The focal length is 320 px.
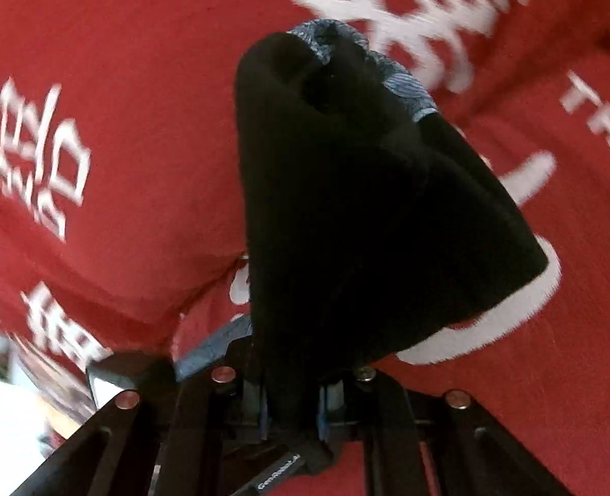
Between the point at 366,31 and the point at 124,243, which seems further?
the point at 124,243

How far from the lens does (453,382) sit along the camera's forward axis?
0.165 metres

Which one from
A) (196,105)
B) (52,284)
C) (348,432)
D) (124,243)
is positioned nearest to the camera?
(348,432)

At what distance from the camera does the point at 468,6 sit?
0.154 metres

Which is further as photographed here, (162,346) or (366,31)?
(162,346)

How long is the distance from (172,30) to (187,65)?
0.107 feet

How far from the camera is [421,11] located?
162 millimetres

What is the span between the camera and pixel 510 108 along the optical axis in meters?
0.189

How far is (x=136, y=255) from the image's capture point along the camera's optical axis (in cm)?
35.3

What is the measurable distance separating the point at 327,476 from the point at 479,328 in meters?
0.157

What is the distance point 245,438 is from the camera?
74 mm

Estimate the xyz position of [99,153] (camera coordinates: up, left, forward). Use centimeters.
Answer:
(9.3, 20.4, 25.6)

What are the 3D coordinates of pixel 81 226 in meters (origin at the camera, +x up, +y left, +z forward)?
(0.024, 0.289, 0.334)

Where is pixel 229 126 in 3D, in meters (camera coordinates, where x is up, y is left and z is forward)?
(0.096, 0.060, 0.232)

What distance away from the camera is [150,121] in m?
0.233

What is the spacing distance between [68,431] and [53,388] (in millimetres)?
297

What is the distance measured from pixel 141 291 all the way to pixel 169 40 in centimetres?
35.1

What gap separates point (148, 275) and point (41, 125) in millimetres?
241

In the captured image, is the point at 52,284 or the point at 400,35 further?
the point at 52,284

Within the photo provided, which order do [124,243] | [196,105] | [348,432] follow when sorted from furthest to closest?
[124,243]
[196,105]
[348,432]

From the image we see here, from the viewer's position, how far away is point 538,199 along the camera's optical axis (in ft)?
0.525

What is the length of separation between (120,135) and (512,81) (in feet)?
1.136

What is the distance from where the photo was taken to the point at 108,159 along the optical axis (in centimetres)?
25.9
